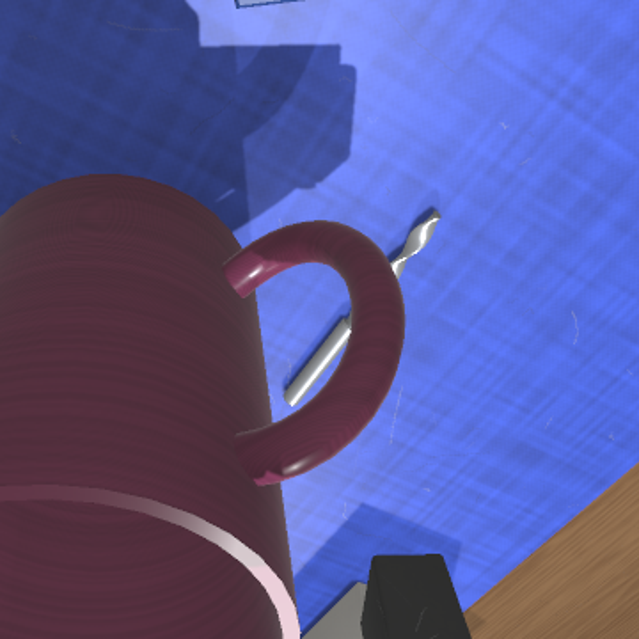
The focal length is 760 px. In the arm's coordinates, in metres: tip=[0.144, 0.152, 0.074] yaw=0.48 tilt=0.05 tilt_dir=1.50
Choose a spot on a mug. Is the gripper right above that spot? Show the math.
Mug: pixel (118, 410)
Where the gripper would land: (172, 224)
Offset right in the picture ≈ -0.007 m
Offset up in the picture ≈ 0.011 m, after correcting for the viewing angle (in raw pixels, the point is below the landing spot)
Picture right, in the arm's axes = (cos(yaw), sin(yaw)) = (cos(0.48), sin(0.48)) = (0.887, 0.462)
Picture up, in the arm's axes = (-sin(yaw), cos(yaw)) = (-0.462, 0.887)
Move = offset right * picture right + offset up * picture up = -0.007 * (0.887, 0.462) + 0.011 * (-0.462, 0.887) = (-0.011, 0.007) m
Target = tip + move = (0.144, 0.152) + (-0.011, 0.007) = (0.133, 0.159) m
Length of the move = sqrt((-0.011)^2 + 0.007^2) = 0.013 m
Lined up (within 0.02 m)? 0.013 < 0.02, so yes
